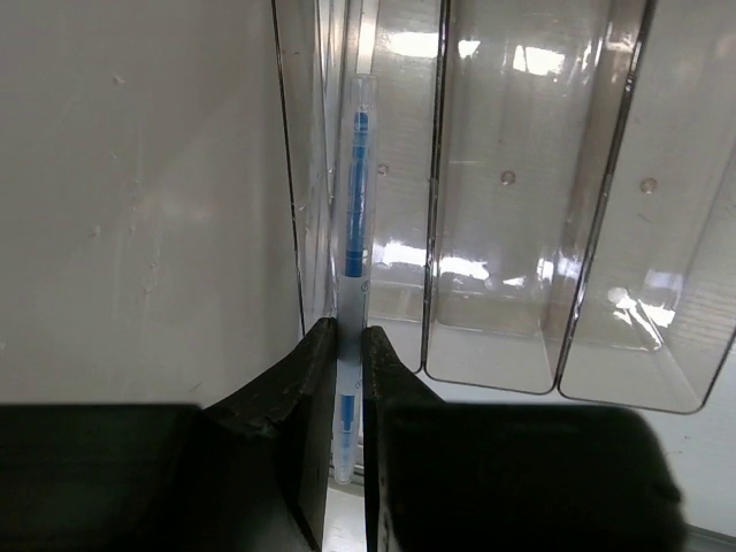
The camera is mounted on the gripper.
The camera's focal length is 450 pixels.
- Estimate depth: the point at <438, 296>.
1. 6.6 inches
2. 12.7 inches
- 2. 12.7 inches
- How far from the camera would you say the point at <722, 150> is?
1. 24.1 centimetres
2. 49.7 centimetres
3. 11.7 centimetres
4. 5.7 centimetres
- 1. 24.1 centimetres
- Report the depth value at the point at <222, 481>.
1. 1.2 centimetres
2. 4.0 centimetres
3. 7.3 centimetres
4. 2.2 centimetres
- 2. 4.0 centimetres
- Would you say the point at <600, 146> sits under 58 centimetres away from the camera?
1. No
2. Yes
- 2. Yes
